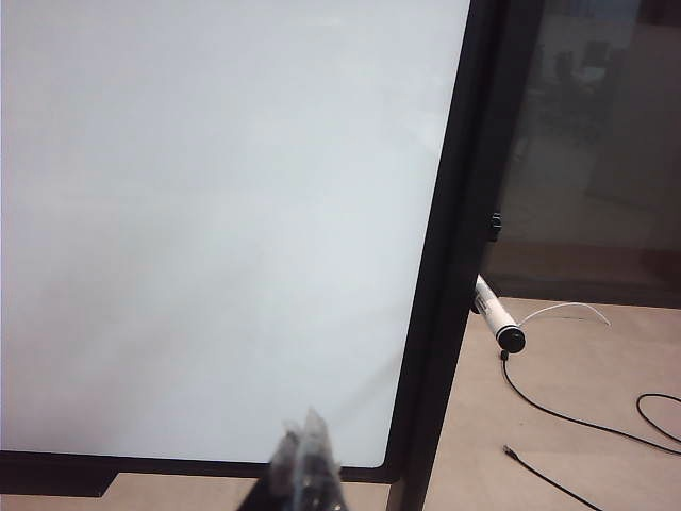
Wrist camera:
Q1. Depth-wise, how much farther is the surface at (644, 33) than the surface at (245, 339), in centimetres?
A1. The surface at (644, 33) is farther by 132.7 cm.

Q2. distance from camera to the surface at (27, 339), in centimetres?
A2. The camera is 33.8 cm from the surface at (27, 339).

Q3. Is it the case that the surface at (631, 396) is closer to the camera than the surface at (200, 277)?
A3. no

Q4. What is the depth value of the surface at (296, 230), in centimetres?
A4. Roughly 31.1 cm from the viewpoint.

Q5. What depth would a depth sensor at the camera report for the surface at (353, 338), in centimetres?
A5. 34.5 cm or so.

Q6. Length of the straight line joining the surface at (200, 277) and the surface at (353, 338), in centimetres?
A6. Close to 11.4 cm.

